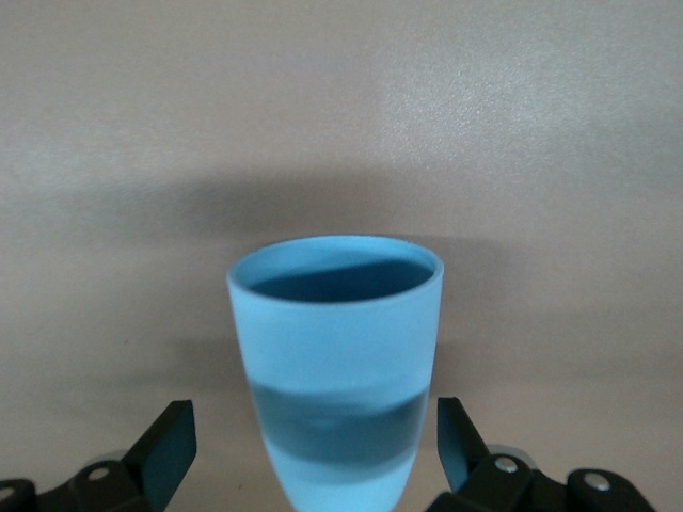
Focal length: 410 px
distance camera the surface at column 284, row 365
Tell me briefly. 0.140 meters from the camera.
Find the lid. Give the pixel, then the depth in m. I'd need a view that shows the lid, and this one doesn't.
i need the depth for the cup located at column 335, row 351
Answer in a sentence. That's 0.134 meters.
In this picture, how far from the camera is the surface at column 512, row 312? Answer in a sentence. The depth is 0.198 meters.
